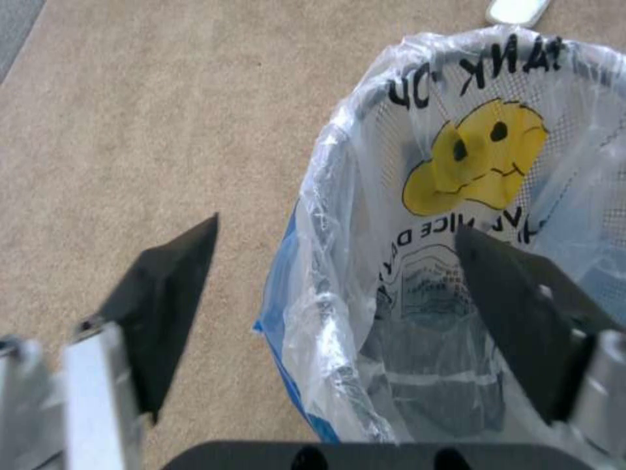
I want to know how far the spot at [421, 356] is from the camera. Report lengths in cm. 37.4 cm.
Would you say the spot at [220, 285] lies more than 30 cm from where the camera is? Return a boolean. True
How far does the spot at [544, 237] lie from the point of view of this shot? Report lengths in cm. 26.2 cm.
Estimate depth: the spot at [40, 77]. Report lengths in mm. 632 mm.
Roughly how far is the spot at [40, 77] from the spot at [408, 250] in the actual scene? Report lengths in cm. 76.9 cm.
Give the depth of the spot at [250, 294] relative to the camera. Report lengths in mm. 430 mm.
